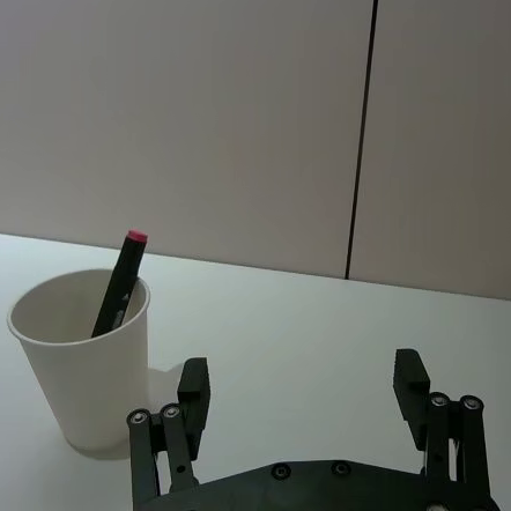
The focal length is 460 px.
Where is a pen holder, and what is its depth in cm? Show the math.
Pixel: (84, 361)
Opposite edges: (43, 391), (147, 337)
Size in the image = sqrt((147 - 43)**2 + (391 - 337)**2) = 117 px
Physical size ~ 7.6 cm
Depth = focal length * physical size / size in the image = 460 * 7.6 / 117 = 29.9 cm
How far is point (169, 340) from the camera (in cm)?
45.6
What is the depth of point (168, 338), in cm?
46.0
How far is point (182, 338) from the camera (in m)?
0.461
